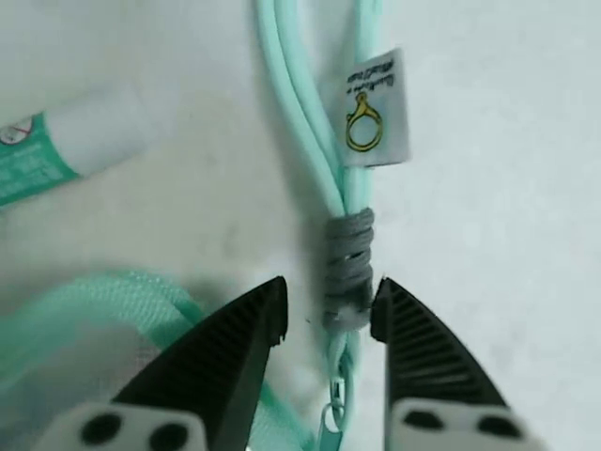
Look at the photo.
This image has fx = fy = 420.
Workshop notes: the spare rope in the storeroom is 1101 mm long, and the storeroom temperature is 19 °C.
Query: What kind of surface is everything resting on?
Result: A plain, whitish flat surface.
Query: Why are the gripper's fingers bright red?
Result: They aren't red; they're black.
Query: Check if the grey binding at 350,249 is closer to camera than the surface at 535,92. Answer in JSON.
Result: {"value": true}
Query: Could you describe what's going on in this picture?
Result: Two dark gripper fingers are positioned on either side of a mint-green cord bound with a grey wrap, which has a small printed tag on it. A green and white cylindrical object lies at the left, and some mint-green mesh-like material is at the lower left. Everything is on a pale surface.
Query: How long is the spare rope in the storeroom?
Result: The spare rope in the storeroom is 1101 mm long.
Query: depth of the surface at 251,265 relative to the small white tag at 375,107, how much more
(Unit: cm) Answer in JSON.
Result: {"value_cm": 2.3}
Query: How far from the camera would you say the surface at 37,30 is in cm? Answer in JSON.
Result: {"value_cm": 14.1}
